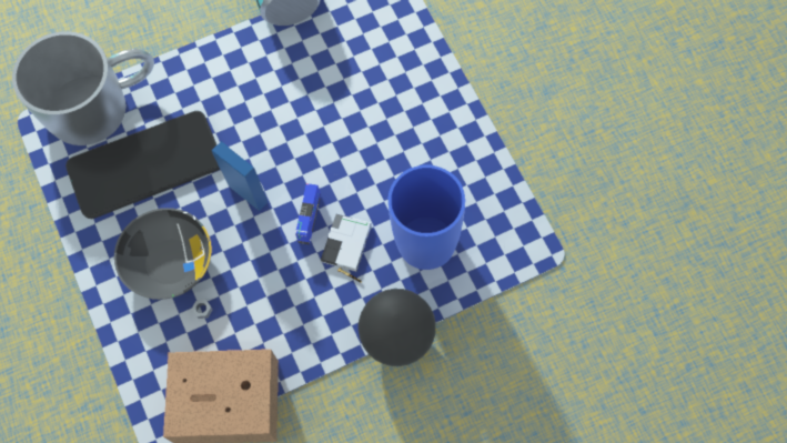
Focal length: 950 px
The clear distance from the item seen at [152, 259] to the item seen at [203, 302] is 1.4 cm.
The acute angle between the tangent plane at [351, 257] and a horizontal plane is 0°.
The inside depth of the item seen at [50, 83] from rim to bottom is 7.3 cm.
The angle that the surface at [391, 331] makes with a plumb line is 68°.
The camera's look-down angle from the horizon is 68°.
